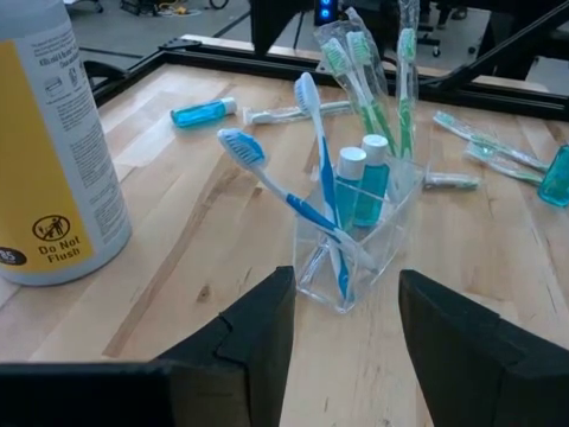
Prompt: Could you figure out which of the spot at x=56, y=317 and the spot at x=542, y=262 is farther away?
Response: spot at x=542, y=262

Prompt: The spot at x=300, y=255 vs the spot at x=334, y=144: is the first one nearer the camera? Write 1 for yes and 0 for no.
Response: 1

Prompt: What depth would a depth sensor at the camera report for the spot at x=219, y=290 (cm)? A rough figure will do.
Response: 32

